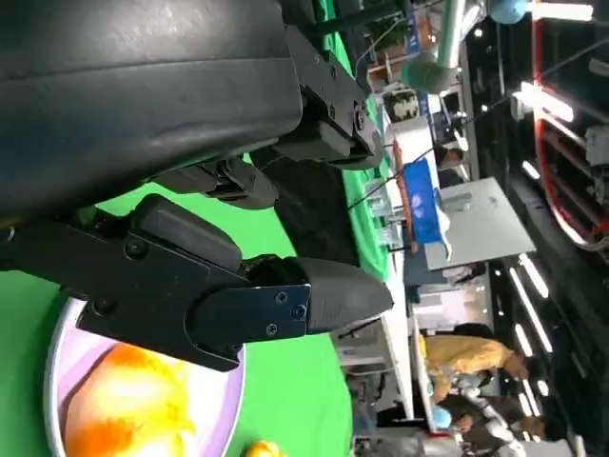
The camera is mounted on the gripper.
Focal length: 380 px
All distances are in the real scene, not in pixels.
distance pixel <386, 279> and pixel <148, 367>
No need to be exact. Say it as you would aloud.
ninety centimetres
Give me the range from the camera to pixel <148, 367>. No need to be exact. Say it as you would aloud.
twenty-three centimetres
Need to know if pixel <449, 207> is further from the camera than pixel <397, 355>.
yes
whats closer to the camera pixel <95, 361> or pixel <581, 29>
pixel <95, 361>
